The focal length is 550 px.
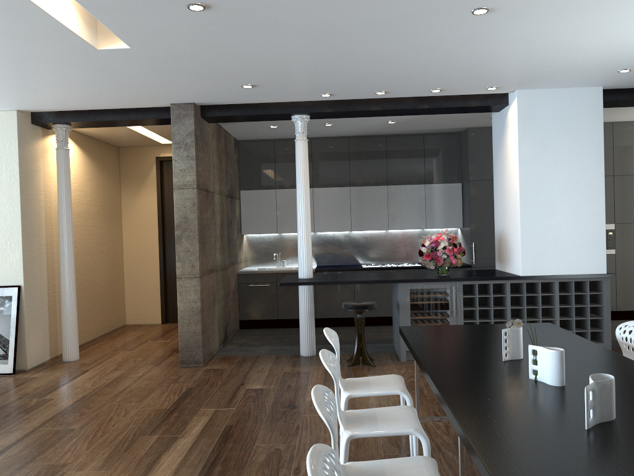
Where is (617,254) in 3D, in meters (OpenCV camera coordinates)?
(4.53, 0.25, 8.28)

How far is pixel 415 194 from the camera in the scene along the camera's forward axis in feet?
28.8

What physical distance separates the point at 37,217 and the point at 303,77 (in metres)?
3.75

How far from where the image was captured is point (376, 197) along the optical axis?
8.82 m

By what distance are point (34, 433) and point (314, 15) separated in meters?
3.80

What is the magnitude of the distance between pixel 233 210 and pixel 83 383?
3481 mm

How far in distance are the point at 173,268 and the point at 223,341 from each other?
2.41 meters

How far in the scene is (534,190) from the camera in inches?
239

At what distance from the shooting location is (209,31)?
400 cm

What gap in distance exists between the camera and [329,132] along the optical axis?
8.41 m

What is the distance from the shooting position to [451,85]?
578cm

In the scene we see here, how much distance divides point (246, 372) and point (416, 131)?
4.70 metres

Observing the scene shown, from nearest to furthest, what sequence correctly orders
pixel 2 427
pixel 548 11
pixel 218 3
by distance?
pixel 218 3 → pixel 548 11 → pixel 2 427

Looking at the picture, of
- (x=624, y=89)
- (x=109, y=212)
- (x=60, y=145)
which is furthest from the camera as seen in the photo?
(x=109, y=212)

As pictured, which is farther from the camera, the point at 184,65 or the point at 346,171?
the point at 346,171

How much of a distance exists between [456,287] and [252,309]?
11.5 ft

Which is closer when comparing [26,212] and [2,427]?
[2,427]

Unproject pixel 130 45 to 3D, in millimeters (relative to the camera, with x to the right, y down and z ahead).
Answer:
(-1441, -1489, 4252)

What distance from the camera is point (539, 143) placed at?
19.9 feet

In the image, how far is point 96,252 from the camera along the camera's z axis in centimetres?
823

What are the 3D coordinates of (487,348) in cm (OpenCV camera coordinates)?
(110, 71, 354)

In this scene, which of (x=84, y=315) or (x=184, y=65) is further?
(x=84, y=315)

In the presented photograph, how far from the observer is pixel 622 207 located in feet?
27.1
